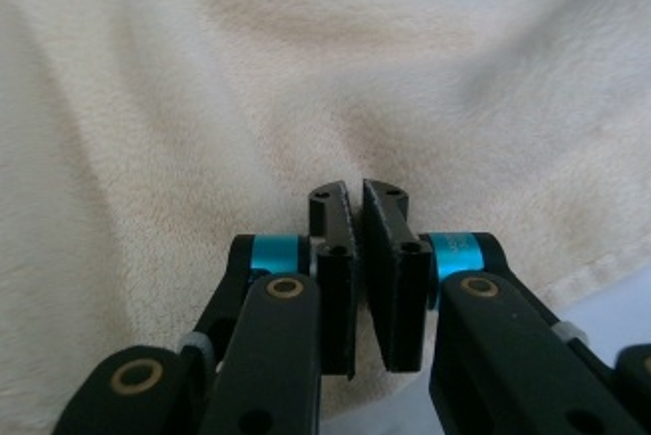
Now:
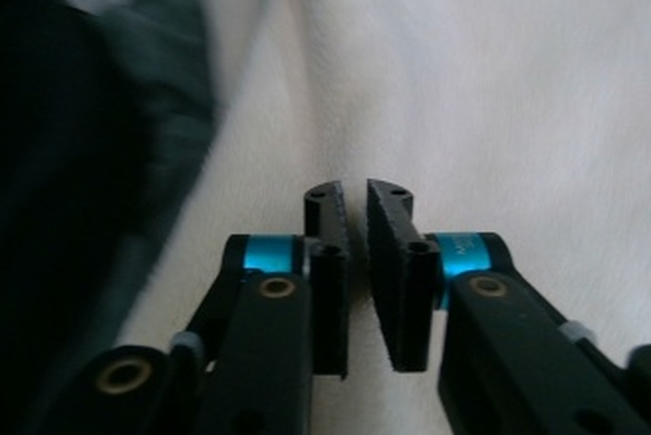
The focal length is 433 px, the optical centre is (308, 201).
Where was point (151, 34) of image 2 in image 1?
out of view
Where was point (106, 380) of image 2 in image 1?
on the gripper
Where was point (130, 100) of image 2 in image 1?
out of view
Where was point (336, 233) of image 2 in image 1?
on the gripper
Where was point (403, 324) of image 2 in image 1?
on the gripper
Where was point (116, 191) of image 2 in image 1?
out of view
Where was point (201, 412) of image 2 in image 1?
on the gripper
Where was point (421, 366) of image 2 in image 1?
on the gripper
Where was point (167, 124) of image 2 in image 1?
out of view
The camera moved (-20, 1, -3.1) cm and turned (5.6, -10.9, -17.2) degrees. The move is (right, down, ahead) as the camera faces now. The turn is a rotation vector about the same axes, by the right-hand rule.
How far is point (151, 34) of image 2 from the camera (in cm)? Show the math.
Match in image 1: out of view, so can't triangulate
Depth by eye ≈ 29.6 cm
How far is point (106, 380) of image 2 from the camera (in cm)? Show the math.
Match in image 1: it moves with the camera, so can't triangulate
Depth by eye ≈ 5.4 cm
